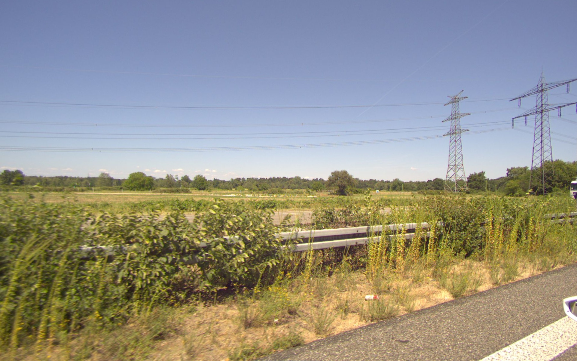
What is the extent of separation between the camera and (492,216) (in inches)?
260

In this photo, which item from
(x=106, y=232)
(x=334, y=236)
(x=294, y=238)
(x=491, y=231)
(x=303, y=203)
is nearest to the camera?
(x=106, y=232)

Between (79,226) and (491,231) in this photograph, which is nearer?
(79,226)

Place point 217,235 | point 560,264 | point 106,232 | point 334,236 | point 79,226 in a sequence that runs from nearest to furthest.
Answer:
1. point 79,226
2. point 106,232
3. point 217,235
4. point 334,236
5. point 560,264

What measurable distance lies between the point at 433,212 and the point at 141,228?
5468mm

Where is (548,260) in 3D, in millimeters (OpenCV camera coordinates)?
(5098, 1484, 5842)

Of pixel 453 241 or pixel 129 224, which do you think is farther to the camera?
pixel 453 241

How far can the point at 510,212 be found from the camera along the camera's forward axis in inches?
282

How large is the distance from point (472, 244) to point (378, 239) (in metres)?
2.19

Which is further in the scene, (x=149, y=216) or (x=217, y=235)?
(x=217, y=235)

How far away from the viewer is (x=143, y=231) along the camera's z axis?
352 cm

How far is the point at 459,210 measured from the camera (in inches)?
237

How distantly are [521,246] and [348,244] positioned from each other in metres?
4.32

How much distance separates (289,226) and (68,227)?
2.59 metres

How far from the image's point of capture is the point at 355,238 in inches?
199

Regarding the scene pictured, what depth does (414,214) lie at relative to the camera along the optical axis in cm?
621

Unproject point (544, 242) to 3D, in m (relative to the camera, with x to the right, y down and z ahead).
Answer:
(5.66, 1.27, 6.60)

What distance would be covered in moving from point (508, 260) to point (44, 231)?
23.6ft

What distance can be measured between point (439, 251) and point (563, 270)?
2051 millimetres

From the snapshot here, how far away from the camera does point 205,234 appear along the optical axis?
140 inches

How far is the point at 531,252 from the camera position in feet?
20.5

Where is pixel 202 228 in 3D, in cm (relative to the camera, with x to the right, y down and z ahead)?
(-106, 53, 357)

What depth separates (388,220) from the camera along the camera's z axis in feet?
19.0
